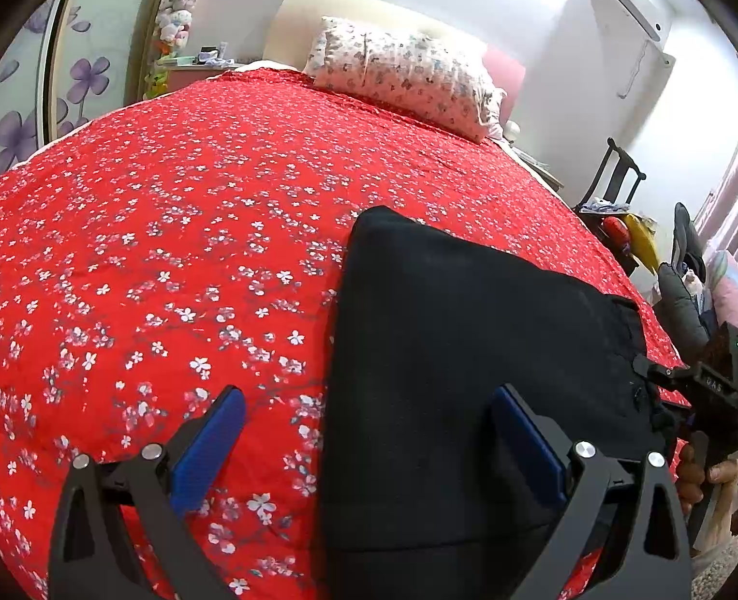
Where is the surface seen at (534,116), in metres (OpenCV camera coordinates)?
(1.151, -1.283, 1.536)

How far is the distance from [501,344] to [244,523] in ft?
0.497

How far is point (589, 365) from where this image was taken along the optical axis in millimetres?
158

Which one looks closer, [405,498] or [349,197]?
[405,498]

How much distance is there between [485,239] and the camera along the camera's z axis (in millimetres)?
350

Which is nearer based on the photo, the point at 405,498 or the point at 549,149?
the point at 405,498

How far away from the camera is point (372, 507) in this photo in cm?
8.9

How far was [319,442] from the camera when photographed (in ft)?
0.366

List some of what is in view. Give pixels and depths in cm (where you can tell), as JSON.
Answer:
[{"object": "red flowered bedspread", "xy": [178, 207], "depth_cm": 20.3}, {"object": "dark chair", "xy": [618, 183]}, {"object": "flowered pillow", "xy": [400, 72], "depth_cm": 81.8}]

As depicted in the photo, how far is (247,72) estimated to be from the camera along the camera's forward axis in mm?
801

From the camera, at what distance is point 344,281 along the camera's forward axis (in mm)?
180

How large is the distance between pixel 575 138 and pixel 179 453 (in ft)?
8.327

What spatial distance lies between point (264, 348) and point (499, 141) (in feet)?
5.707

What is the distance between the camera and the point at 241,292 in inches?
6.63

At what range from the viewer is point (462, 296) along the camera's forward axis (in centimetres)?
16.8

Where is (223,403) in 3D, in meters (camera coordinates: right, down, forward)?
(-0.051, 0.036, 0.090)

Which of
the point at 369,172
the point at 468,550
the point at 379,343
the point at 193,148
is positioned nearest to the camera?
the point at 468,550

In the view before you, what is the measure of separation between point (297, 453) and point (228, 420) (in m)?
0.032
